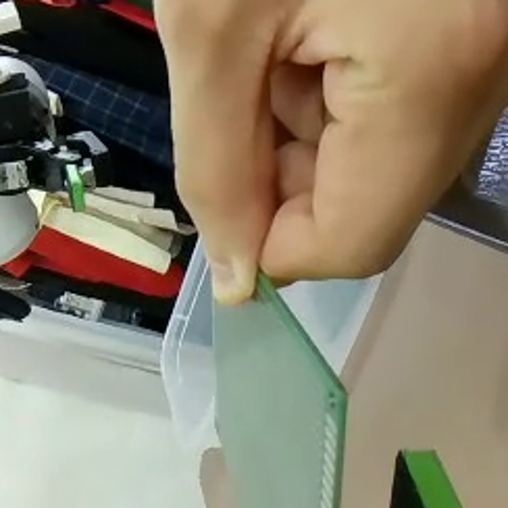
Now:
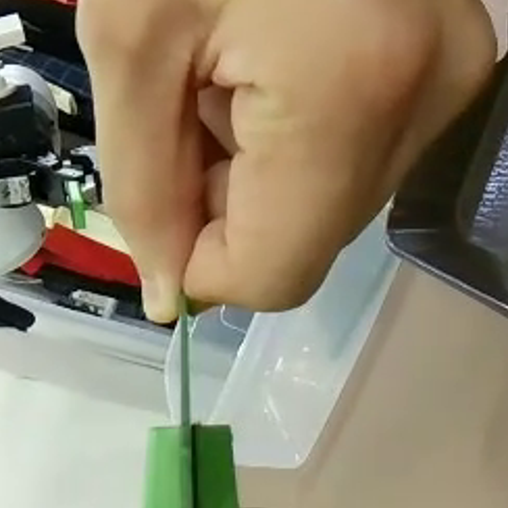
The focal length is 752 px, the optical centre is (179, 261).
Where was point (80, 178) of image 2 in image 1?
[78, 161]
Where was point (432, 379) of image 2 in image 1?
[436, 352]
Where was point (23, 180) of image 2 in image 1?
[21, 165]
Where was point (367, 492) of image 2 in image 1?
[374, 469]
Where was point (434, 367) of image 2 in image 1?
[438, 340]
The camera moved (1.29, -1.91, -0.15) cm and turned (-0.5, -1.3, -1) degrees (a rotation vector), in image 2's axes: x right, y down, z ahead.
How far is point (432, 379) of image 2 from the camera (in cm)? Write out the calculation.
Same point in image 1: (436, 352)
Lens distortion: too large to triangulate
Estimated depth ≈ 47.7 cm
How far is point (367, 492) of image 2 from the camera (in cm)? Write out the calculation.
Same point in image 1: (374, 469)
Lens distortion: too large to triangulate
Estimated depth ≈ 51.0 cm
